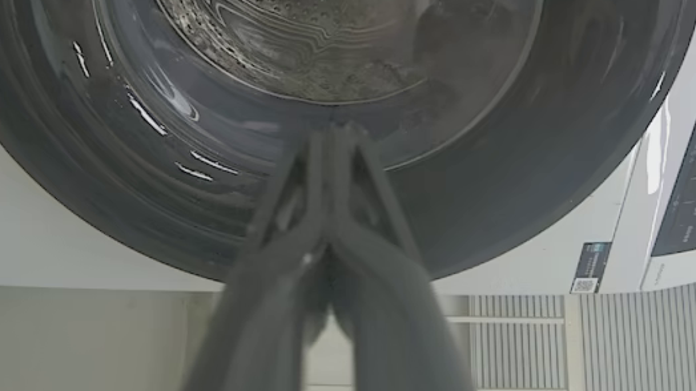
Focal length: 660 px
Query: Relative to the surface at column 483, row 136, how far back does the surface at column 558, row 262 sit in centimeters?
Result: 11.4
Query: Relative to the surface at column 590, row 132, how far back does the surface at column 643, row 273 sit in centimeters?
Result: 16.3
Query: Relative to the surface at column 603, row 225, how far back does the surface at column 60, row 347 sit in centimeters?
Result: 55.3
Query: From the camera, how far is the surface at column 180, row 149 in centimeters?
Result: 51.3
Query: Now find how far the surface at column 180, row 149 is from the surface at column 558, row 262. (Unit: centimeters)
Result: 34.8
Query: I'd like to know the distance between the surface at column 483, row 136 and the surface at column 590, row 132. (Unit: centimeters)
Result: 7.6
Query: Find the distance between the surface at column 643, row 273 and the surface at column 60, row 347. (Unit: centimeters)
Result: 92.4
